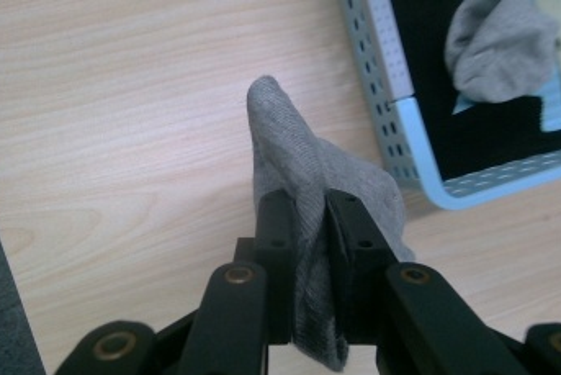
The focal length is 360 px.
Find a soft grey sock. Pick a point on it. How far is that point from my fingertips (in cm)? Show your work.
Where the fingertips would meet: at (303, 220), depth ≈ 11.4 cm
Soft grey sock: at (502, 35), depth ≈ 22.6 cm
Forward = object depth - fingertip depth = 22.6 - 11.4 = 11.2 cm
Right of the fingertips ≈ 13.7 cm
Down from the fingertips ≈ -11.1 cm
Distance = sqrt(forward^2 + right^2 + down^2) = sqrt(11.2^2 + 13.7^2 + (-11.1)^2) = 20.9 cm
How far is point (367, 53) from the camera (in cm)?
23.7
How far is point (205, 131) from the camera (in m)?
0.257
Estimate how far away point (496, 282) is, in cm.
28.8
